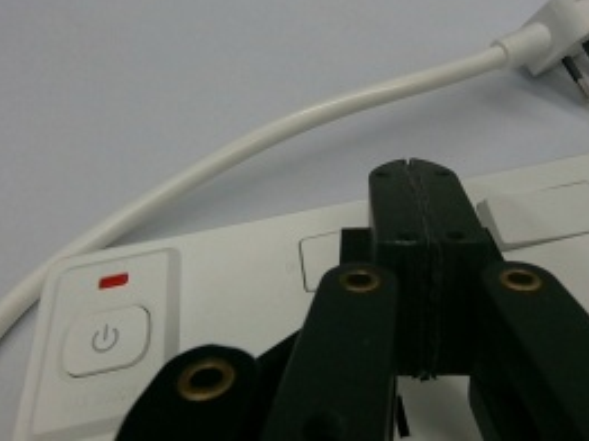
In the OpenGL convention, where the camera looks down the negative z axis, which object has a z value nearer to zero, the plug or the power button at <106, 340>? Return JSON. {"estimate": "the power button"}
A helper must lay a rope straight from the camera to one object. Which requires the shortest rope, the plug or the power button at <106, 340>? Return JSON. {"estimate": "the power button"}
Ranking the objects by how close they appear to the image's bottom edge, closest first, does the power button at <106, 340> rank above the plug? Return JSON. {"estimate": "yes"}
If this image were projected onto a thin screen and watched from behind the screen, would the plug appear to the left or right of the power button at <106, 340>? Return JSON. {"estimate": "left"}
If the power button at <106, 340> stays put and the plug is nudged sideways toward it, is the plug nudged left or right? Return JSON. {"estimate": "left"}
